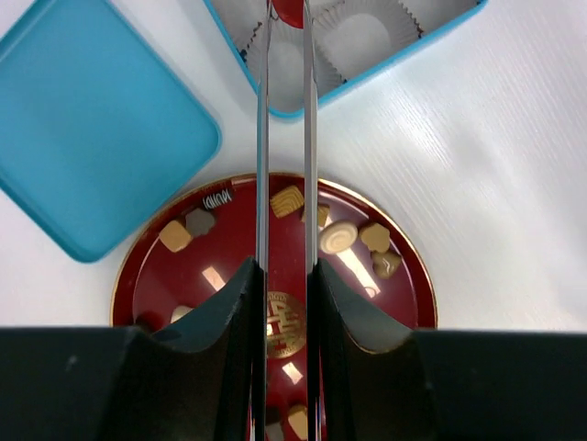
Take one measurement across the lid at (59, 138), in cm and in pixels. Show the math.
True size ≈ 18.6 cm
Endpoints: (5, 190), (152, 52)
Size in the image = sqrt((152 - 5)^2 + (190 - 52)^2) = 202 px
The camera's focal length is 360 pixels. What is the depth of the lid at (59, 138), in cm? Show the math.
Distance from the camera = focal length * true size / size in the image = 360 * 18.6 / 202 = 33.1 cm
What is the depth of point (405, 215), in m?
0.334
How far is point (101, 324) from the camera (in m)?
0.357
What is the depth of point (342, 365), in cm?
7.0
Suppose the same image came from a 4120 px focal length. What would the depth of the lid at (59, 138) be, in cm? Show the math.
Distance from the camera = focal length * true size / size in the image = 4120 * 18.6 / 202 = 379.4 cm
